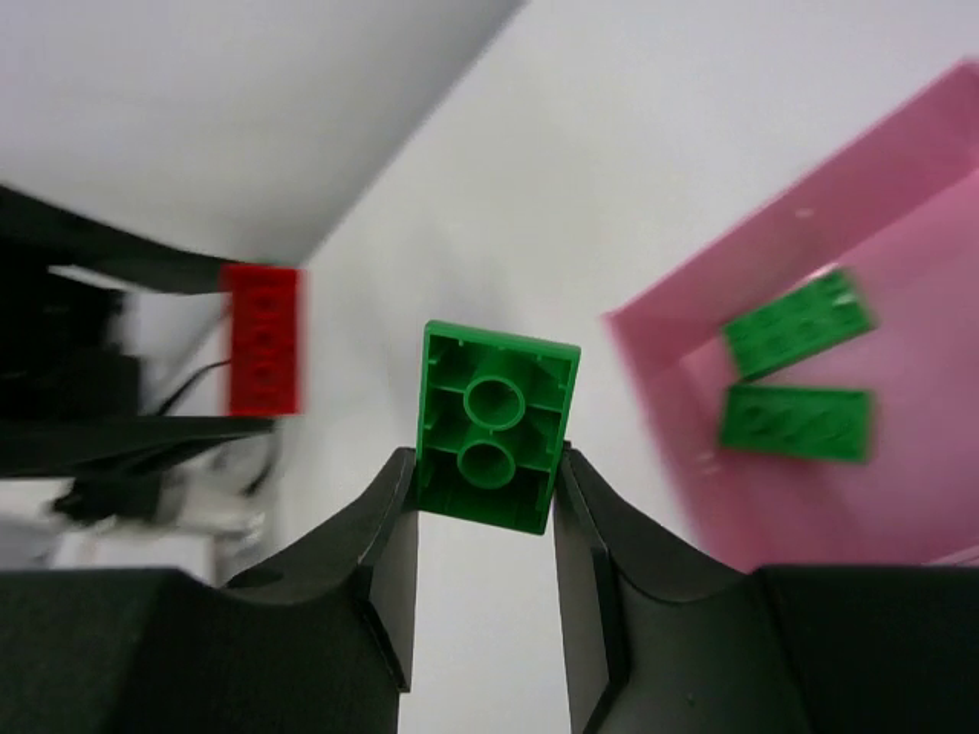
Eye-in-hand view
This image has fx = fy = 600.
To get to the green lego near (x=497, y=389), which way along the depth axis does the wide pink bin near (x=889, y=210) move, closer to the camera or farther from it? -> closer
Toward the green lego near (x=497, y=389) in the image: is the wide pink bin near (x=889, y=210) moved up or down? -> down
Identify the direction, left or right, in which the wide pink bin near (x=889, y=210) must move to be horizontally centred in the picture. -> left
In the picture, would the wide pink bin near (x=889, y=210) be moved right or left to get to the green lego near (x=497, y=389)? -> left
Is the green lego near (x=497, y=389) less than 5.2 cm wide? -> Yes.
